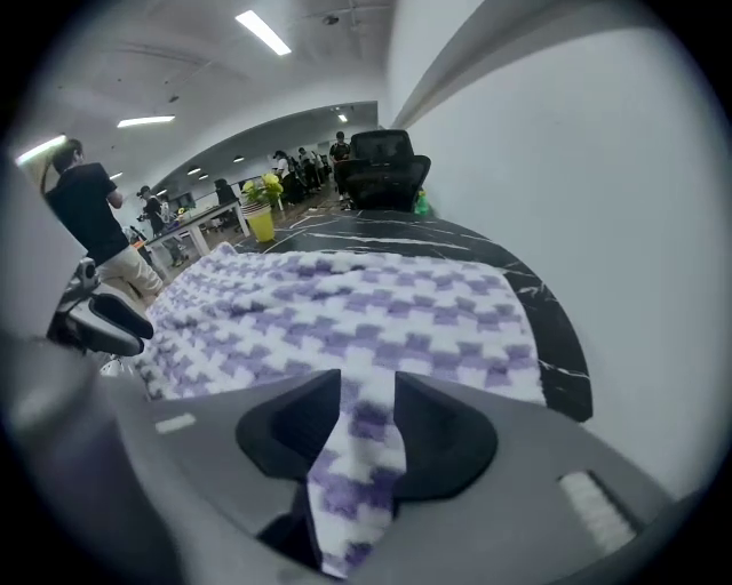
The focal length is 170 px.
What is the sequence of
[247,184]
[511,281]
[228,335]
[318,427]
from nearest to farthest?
[318,427], [228,335], [511,281], [247,184]

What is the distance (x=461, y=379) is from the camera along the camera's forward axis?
0.129 meters

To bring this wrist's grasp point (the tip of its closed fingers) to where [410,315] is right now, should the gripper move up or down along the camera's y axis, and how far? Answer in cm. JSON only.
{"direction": "up", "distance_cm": 2.2}

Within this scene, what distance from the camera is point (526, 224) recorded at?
18.20 inches

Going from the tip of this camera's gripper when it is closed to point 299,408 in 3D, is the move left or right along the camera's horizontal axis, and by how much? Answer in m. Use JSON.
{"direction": "left", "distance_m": 0.022}

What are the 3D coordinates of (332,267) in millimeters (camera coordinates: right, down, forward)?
(-56, -28, 247)

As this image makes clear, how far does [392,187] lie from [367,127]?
4281 millimetres

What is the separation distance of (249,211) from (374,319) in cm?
41.2

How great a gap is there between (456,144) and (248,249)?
4.010 feet

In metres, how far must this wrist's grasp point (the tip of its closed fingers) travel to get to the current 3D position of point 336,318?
0.082

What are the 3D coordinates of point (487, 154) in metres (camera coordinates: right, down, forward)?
(0.534, -0.604, 0.579)

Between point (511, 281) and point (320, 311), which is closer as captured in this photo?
point (320, 311)

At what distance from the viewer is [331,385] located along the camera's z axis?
8.8cm

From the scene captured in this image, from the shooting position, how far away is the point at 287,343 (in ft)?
0.523

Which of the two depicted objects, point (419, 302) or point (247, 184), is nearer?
point (419, 302)

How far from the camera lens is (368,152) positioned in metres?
0.751

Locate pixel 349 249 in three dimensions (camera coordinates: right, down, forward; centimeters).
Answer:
(-4.1, -7.3, 32.8)

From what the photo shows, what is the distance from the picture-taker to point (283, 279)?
0.247 m

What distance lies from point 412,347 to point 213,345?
227 millimetres

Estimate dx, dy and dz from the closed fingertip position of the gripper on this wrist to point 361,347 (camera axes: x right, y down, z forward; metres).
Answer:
(-0.001, 0.002, 0.044)

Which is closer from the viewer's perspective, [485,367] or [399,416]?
[399,416]

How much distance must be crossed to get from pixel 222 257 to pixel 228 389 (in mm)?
361

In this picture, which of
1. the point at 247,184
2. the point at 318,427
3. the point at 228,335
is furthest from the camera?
the point at 247,184

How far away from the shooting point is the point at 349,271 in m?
0.245

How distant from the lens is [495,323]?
0.551ft

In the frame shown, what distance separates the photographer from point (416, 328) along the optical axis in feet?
0.550

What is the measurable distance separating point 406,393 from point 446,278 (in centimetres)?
18.9
